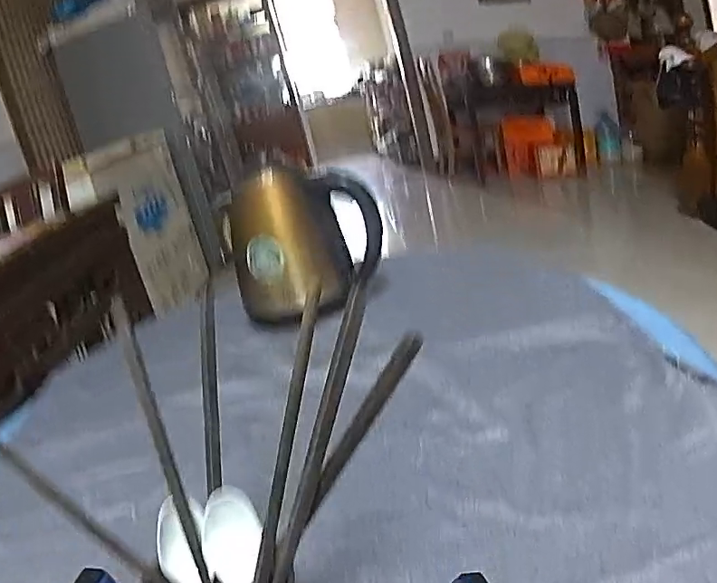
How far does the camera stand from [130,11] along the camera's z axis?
2677 mm

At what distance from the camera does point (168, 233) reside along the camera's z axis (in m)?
2.538

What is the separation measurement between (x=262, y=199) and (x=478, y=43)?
14.620 ft

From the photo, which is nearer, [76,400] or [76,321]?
[76,400]

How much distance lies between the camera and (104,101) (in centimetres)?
286.8

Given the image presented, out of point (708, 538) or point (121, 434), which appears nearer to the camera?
point (708, 538)

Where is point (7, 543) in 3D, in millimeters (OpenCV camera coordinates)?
(-327, 222, 403)

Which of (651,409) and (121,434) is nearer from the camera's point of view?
(651,409)

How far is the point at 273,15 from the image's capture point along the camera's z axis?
174.04 inches

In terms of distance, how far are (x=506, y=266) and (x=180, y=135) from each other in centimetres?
261.0

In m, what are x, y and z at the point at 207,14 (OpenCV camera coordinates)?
(-1.185, -2.514, 4.368)

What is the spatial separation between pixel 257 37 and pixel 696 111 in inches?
135.71

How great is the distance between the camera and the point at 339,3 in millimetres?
4494

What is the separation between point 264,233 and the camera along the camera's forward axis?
2.307 feet

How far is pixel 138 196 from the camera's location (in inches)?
87.17

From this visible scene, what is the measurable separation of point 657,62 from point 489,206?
275.3cm

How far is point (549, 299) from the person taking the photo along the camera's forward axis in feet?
2.251

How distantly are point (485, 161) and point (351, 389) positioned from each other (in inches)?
168.18

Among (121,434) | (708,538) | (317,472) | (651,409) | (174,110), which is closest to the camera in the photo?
(317,472)

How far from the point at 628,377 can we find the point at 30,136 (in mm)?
2883

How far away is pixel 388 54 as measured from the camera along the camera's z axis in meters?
4.684

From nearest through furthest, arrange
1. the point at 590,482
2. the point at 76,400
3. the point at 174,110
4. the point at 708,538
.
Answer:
the point at 708,538, the point at 590,482, the point at 76,400, the point at 174,110

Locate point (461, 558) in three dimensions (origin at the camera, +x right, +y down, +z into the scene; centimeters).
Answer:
(7.3, 17.2, 33.5)
